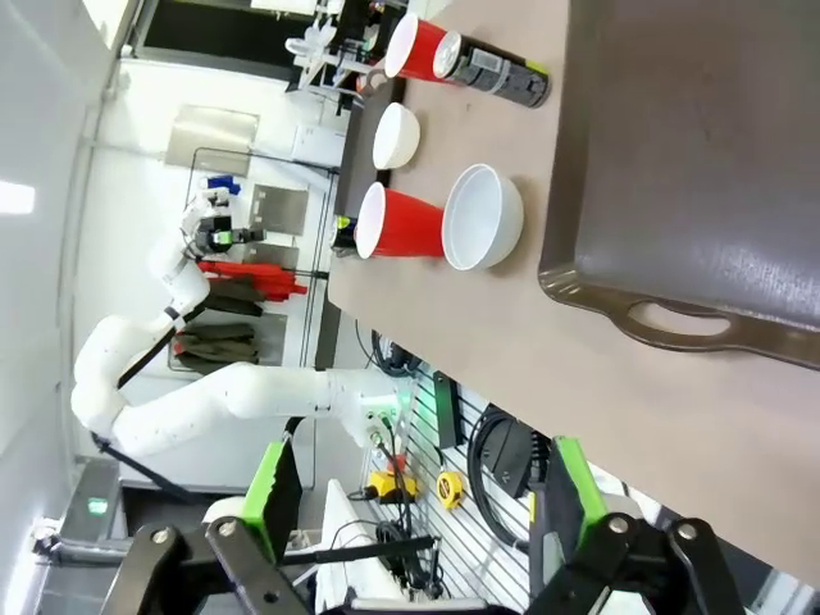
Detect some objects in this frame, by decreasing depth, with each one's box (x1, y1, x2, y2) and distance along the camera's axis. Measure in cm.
brown tray: [334, 69, 406, 217]; 97.3 cm
yellow tape measure: [437, 472, 464, 510]; 78.1 cm
white bowl: [373, 102, 420, 169]; 68.5 cm
black power adapter: [482, 405, 532, 498]; 65.9 cm
red cup: [355, 182, 443, 259]; 54.7 cm
white bowl: [442, 164, 524, 270]; 52.1 cm
black spray can: [433, 31, 551, 108]; 39.1 cm
brown tray: [539, 0, 820, 369]; 28.5 cm

